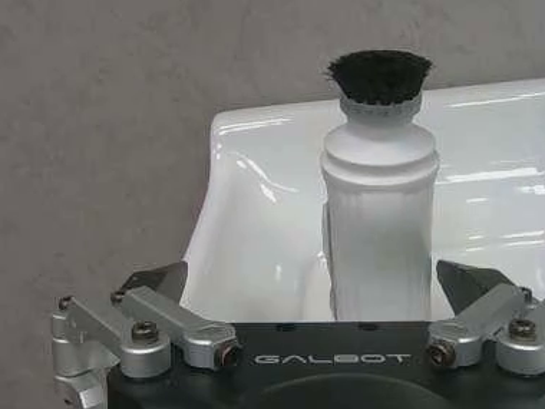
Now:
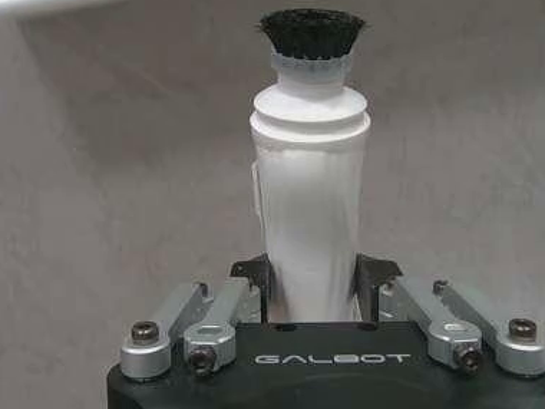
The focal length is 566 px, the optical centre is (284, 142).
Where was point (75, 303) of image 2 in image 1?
out of view
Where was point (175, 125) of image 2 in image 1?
out of view
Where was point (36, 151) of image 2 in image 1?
out of view
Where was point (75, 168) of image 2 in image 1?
out of view
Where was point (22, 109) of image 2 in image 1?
out of view
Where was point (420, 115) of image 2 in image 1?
out of view
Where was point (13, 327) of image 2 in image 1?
out of view
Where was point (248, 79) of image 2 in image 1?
out of view
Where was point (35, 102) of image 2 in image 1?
out of view
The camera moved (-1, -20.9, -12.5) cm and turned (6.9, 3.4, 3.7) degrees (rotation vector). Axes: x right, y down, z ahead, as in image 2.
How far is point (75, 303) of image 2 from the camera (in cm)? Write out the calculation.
In image 1: out of view, so can't triangulate
Depth ≈ 48.1 cm
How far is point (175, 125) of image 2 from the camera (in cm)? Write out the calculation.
In image 1: out of view, so can't triangulate
Depth ≈ 43.5 cm
